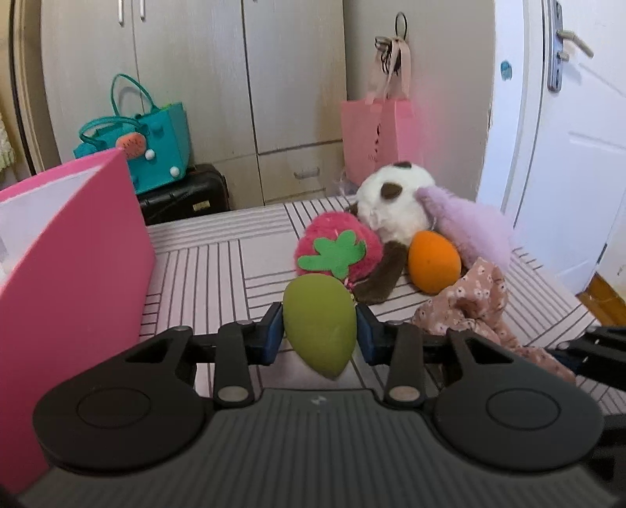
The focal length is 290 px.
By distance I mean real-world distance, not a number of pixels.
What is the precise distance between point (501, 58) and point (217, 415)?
579 millimetres

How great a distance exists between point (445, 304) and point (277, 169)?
95.1 centimetres

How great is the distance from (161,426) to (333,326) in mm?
99

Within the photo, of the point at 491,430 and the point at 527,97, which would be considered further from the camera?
the point at 527,97

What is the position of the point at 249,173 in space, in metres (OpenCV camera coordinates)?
(-0.234, -0.239, 0.983)

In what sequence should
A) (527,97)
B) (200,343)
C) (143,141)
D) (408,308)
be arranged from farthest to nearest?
(143,141)
(527,97)
(408,308)
(200,343)

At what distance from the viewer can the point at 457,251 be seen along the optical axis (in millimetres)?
206

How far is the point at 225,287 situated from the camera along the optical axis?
8.58 inches

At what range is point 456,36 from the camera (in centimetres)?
41.8

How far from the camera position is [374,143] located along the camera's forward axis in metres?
0.74

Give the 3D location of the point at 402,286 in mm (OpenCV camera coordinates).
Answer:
(65, 34, 214)

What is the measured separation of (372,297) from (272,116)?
866 millimetres

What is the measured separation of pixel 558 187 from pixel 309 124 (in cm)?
81.9

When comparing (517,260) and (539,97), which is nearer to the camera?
(517,260)

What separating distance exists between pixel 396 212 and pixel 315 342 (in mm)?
130

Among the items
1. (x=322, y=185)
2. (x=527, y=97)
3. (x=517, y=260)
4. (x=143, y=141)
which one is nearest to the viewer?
(x=517, y=260)

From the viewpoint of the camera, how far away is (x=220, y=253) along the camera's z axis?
25.5 cm

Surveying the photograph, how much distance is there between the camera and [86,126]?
17.63 inches

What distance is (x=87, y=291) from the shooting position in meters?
0.12

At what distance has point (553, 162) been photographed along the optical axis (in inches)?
19.32

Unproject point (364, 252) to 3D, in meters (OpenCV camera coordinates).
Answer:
(0.033, 0.008, 0.201)

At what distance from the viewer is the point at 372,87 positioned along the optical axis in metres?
0.72

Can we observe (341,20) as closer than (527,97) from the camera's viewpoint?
No
